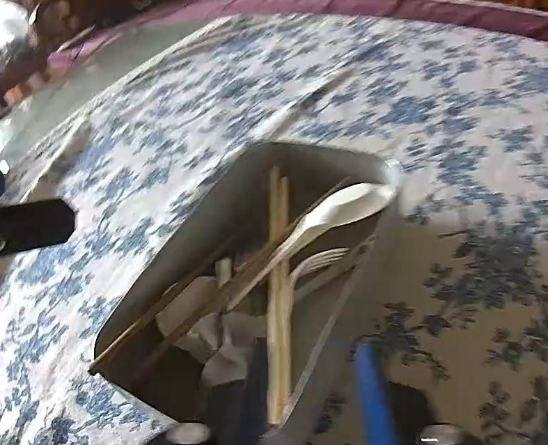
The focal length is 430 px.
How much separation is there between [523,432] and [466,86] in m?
0.383

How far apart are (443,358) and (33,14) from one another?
5.931ft

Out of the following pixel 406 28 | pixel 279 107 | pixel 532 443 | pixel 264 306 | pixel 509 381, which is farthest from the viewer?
pixel 406 28

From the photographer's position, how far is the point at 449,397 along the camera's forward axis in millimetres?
208

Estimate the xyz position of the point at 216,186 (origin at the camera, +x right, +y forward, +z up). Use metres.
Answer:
(-0.040, 0.299, 0.025)

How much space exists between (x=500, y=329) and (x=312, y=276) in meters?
0.126

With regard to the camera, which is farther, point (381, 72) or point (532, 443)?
point (381, 72)

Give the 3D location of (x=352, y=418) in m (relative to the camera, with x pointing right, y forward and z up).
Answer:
(0.041, 0.213, -0.107)

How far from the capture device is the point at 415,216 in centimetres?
31.1

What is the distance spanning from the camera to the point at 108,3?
1.599 m

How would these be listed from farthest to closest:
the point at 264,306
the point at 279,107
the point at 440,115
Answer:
the point at 279,107
the point at 440,115
the point at 264,306

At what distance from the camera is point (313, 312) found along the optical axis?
0.881ft

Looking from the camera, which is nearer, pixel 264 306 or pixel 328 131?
pixel 264 306

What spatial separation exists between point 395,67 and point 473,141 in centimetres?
18.2

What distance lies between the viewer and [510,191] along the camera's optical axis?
0.309 metres

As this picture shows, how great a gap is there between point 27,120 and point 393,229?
0.699 meters

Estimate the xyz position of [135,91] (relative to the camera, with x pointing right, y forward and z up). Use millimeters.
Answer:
(-214, 614, 201)

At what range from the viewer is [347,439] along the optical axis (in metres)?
0.206

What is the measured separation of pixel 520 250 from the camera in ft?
0.874

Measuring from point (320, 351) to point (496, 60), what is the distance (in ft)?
1.576

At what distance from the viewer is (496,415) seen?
0.193m

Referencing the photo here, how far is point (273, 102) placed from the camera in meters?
0.488

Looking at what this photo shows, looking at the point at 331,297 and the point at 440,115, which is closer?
the point at 331,297
